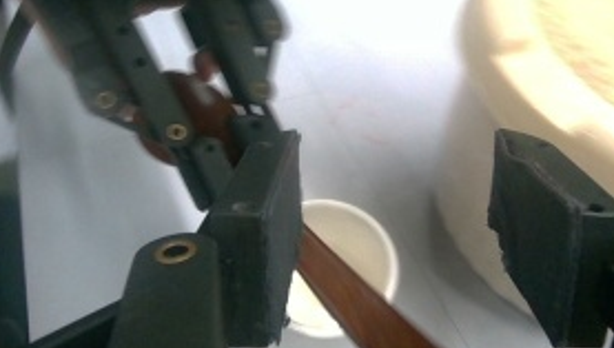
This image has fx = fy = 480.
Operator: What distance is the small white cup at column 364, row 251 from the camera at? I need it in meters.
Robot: Around 0.224 m
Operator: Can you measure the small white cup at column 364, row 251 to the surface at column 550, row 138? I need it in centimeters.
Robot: Around 9.9 cm
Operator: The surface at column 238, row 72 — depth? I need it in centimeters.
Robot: Around 16.6 cm
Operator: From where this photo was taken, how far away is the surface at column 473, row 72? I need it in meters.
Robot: Around 0.189 m
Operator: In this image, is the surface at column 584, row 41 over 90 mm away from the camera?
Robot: Yes
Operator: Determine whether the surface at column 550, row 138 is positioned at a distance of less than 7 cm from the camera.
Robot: No
